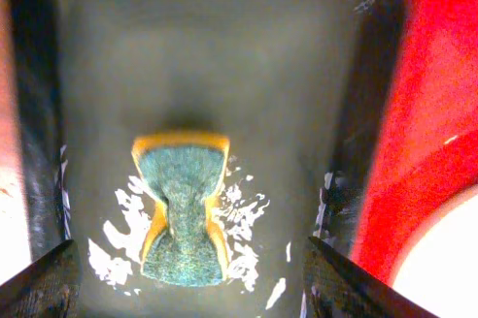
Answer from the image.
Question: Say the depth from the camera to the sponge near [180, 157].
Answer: Around 17.8 cm

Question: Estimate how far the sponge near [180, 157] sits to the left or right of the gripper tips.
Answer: 0.7 cm to the left

